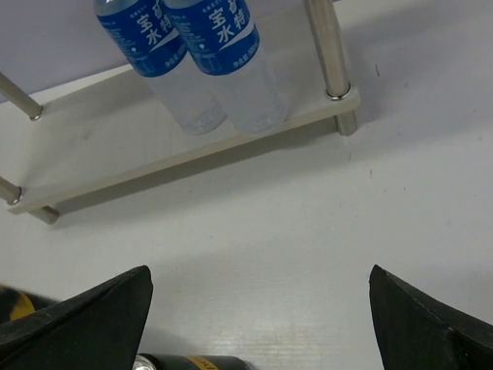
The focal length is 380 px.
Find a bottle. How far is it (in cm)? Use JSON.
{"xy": [218, 31], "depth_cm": 31.1}
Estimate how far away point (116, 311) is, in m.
0.118
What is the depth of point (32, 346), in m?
0.078
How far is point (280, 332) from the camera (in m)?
0.393
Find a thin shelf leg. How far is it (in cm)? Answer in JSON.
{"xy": [323, 29], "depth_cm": 34.6}
